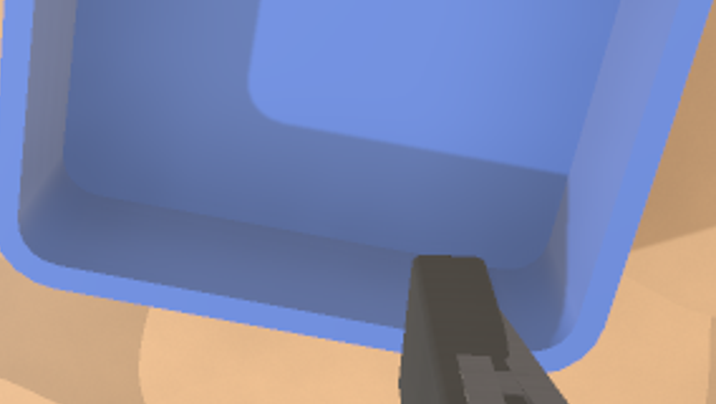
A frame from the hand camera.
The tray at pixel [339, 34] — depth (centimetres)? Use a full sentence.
The tray at pixel [339, 34] appears at a camera distance of 25.3 centimetres.

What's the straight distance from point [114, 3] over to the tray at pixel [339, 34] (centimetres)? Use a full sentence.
Between point [114, 3] and the tray at pixel [339, 34], the distance is 5.5 centimetres.

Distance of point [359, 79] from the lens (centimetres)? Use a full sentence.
From where the picture was taken, point [359, 79] is about 25.8 centimetres away.

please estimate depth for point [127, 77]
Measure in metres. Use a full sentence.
Point [127, 77] appears at a camera distance of 0.258 metres.

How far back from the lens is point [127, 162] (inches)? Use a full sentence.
Point [127, 162] is at a depth of 10.5 inches.

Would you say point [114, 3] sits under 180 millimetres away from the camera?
no

